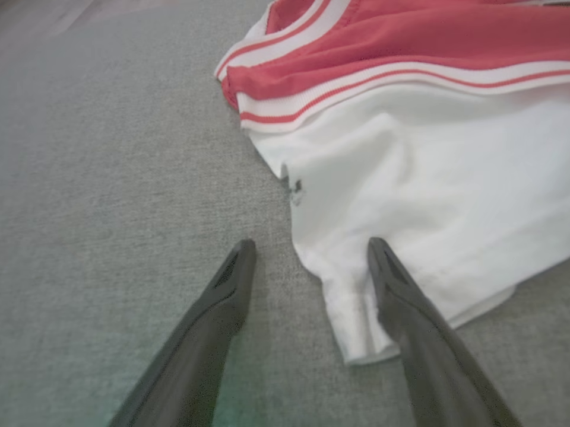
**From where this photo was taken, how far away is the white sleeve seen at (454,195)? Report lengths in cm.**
9.8 cm

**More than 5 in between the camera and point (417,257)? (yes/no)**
No

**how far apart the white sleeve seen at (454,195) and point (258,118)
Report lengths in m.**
0.084 m

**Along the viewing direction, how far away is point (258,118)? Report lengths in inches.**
5.0 in

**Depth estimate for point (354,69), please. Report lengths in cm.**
12.6 cm

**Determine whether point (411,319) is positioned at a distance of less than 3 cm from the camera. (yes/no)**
No

